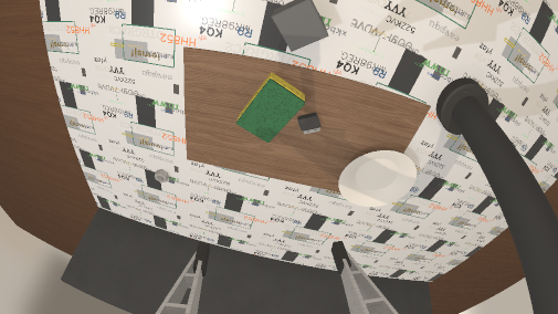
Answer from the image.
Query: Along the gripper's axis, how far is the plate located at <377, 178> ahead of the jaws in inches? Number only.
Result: 11.0
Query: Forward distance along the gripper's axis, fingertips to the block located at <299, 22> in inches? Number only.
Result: 7.3
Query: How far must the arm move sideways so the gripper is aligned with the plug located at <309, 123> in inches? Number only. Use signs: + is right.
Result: 2.9
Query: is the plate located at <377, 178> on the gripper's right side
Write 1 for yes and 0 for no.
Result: 1
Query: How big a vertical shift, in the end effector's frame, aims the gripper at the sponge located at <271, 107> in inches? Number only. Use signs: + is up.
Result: 0.5
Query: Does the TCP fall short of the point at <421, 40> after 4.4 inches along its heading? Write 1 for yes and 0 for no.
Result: 1
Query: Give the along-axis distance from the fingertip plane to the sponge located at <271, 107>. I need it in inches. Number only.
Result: 9.8
